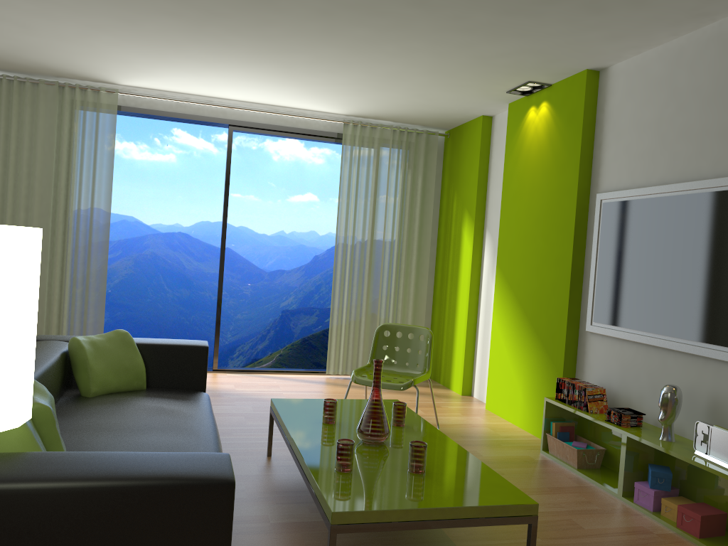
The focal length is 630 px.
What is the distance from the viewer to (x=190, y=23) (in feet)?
13.1

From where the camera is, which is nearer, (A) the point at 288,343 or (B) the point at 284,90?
(B) the point at 284,90

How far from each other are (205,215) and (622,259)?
31.0ft

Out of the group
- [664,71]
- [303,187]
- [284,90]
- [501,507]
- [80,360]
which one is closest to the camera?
[501,507]

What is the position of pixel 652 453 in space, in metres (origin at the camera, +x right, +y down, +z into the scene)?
(1.60, 1.01, 3.51)

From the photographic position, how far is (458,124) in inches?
249

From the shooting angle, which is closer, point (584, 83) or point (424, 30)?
point (424, 30)

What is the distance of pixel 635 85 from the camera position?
3.99 meters

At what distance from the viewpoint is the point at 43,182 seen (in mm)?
5604

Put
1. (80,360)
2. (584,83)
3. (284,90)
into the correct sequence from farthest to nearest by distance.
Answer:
(284,90) → (584,83) → (80,360)

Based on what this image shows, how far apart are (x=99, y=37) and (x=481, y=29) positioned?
2.64 m

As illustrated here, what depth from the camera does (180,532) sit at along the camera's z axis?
5.33 feet

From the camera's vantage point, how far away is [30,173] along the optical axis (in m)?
5.59

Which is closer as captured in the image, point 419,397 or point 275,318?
point 419,397

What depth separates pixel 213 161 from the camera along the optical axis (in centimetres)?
1211

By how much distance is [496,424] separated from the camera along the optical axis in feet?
16.2

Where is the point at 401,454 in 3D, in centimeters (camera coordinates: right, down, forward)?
(17, 83, 288)

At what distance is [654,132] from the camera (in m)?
3.81

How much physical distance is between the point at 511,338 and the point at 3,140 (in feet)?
15.3

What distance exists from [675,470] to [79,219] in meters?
5.07

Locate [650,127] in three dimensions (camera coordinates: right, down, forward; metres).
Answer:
(1.75, -0.89, 3.84)

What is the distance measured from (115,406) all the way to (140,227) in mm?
9086

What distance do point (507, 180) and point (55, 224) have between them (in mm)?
4009
